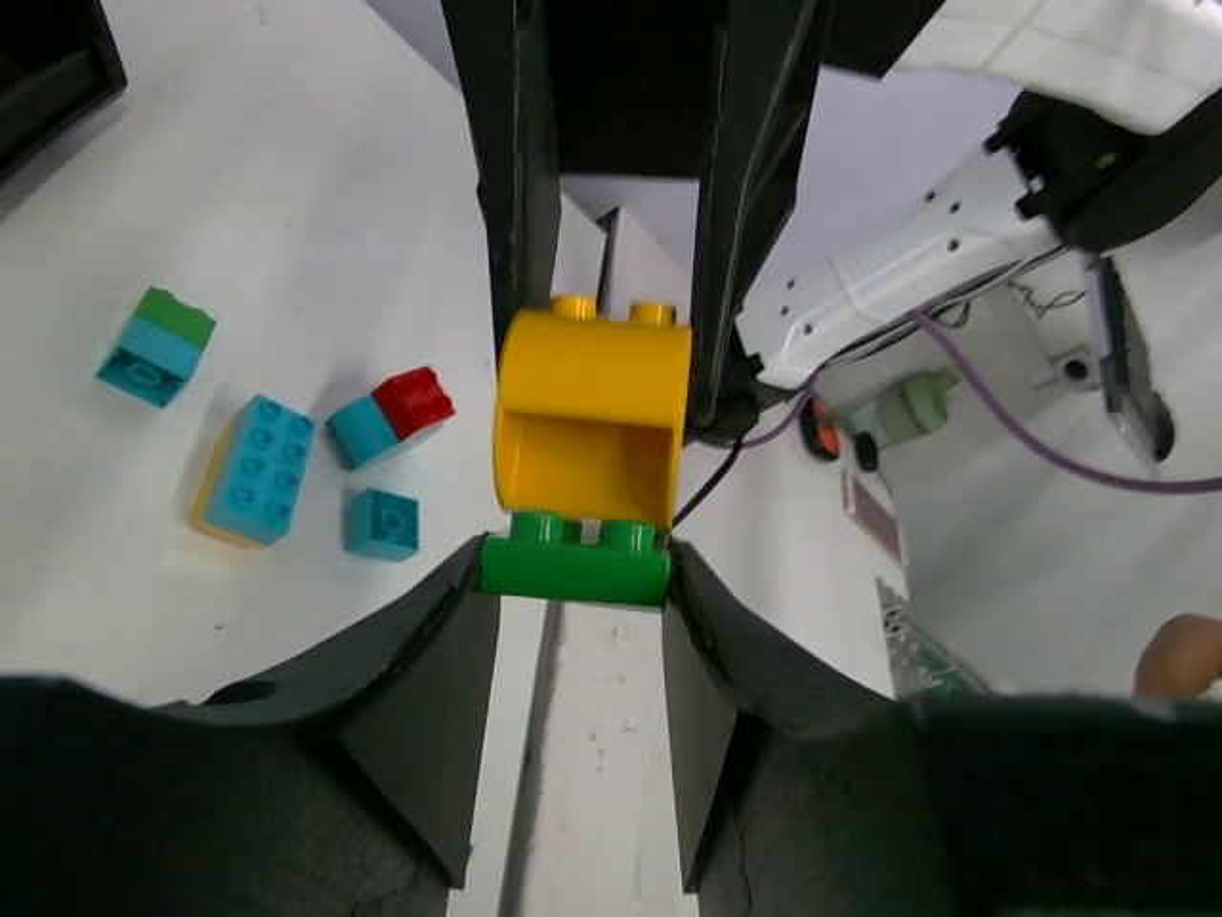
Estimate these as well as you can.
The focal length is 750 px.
<question>What's the biggest dimension of the green lego seen at (545, 562)?</question>
<answer>It's about 0.031 metres long.</answer>
<question>Depth-wise, the green lego seen at (545, 562) or the green brick seen at (159, 306): which comes first?</question>
<answer>The green lego is closer to the camera.</answer>
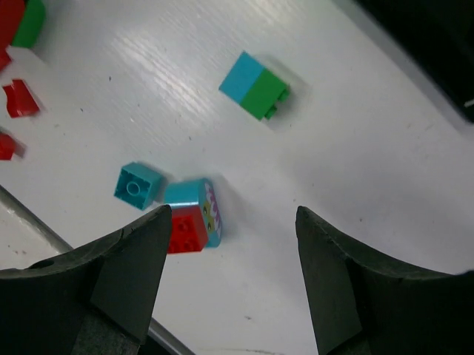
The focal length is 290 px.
<question>What's the biggest dimension of the blue brick seen at (247, 69)?</question>
<answer>It's about 0.031 metres long.</answer>
<question>Depth-wise, the blue brick seen at (247, 69) or the cyan block seen at (138, 181): which comes first?</question>
<answer>The blue brick is closer to the camera.</answer>
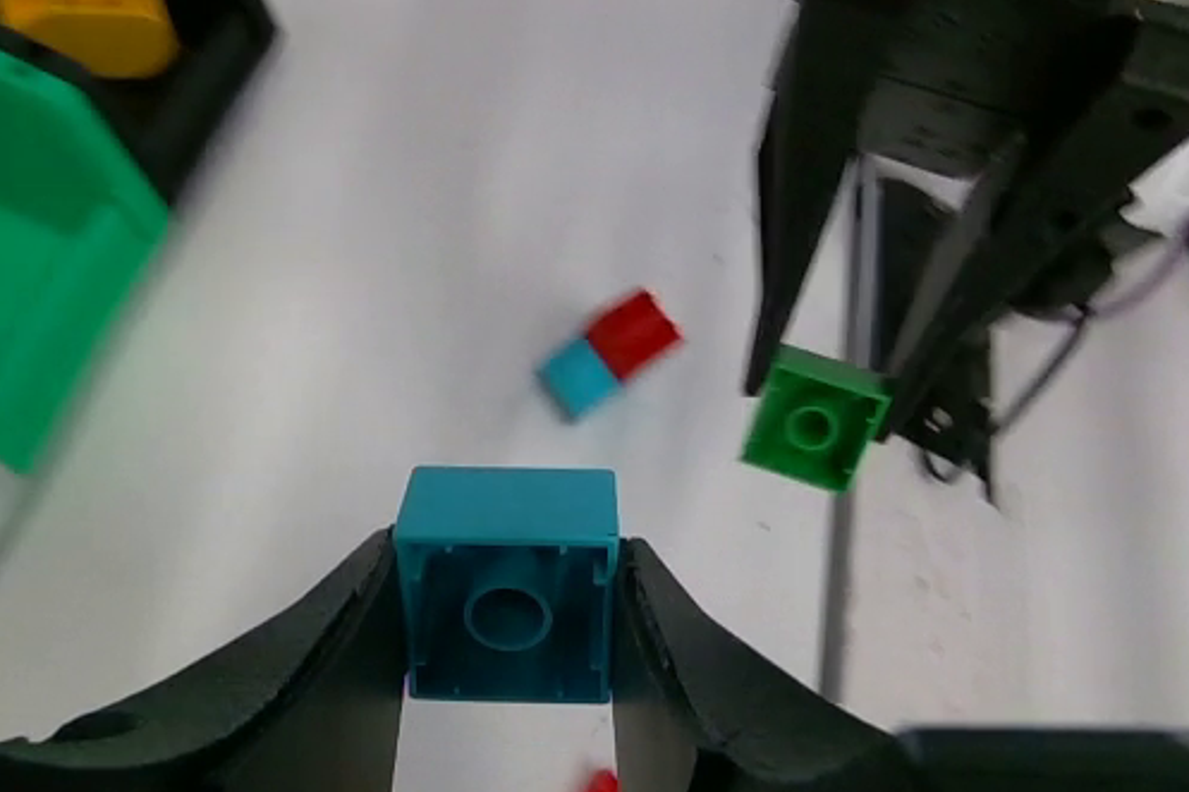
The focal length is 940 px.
<question>Depth-wise, the green brick or the cyan lego seen at (505, 549): which comes first?</question>
<answer>The cyan lego is closer to the camera.</answer>
